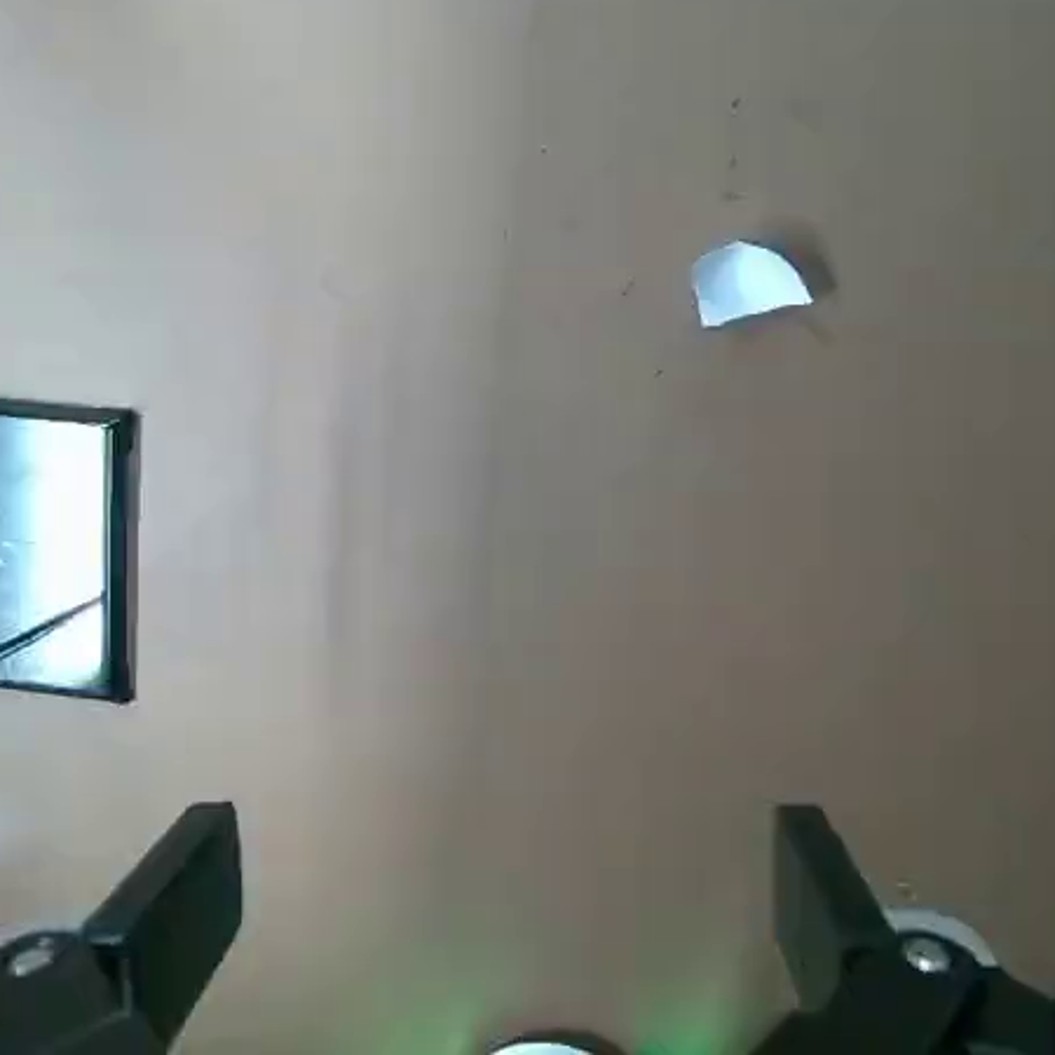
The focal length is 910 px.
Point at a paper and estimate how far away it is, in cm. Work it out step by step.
Pixel: (744, 280)
Endpoints: (696, 291), (794, 268)
Size in the image = √((794 - 696)² + (291 - 268)²) = 101 px
True size ≈ 6.2 cm
Depth = focal length · true size / size in the image = 910 · 6.2 / 101 = 55.9 cm
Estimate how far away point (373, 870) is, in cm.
66.1
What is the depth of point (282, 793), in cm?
65.3
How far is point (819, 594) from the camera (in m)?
0.61
